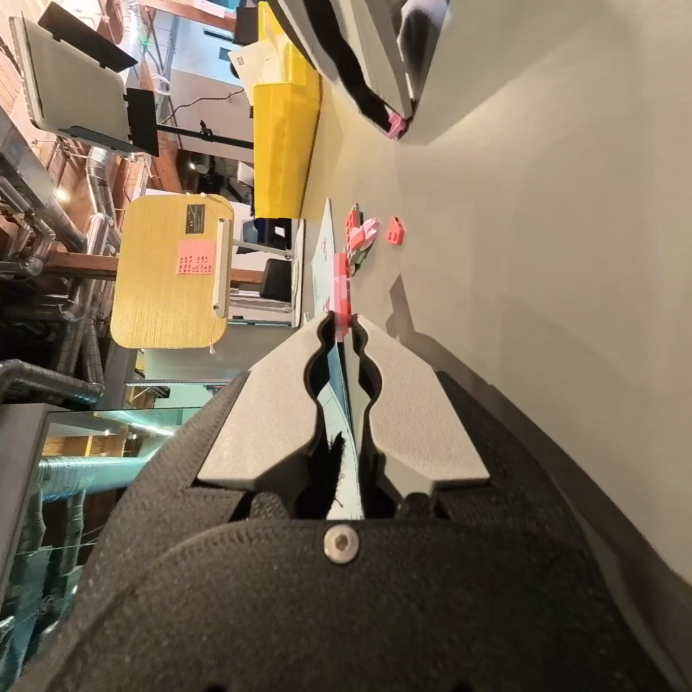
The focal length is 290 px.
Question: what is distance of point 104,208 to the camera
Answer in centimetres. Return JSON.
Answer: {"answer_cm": 361.0}

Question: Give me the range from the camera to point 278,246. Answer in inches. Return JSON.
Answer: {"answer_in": 129.6}

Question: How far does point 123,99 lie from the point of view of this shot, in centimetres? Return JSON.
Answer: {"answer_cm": 87.1}

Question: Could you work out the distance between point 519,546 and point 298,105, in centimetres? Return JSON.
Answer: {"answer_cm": 59.3}

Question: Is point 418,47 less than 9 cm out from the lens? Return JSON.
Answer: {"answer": false}

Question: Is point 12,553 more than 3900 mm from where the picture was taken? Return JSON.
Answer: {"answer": false}

